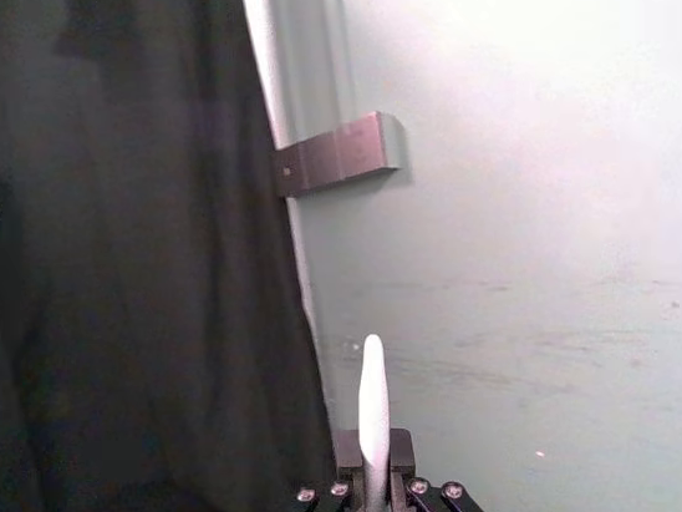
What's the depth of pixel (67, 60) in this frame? Somewhere near 0.792 m.
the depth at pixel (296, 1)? 0.890 m.
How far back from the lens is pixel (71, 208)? It's about 0.801 m away.
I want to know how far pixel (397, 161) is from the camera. Roughly 0.783 m from the viewpoint.
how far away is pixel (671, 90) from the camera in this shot 0.535 m from the camera.
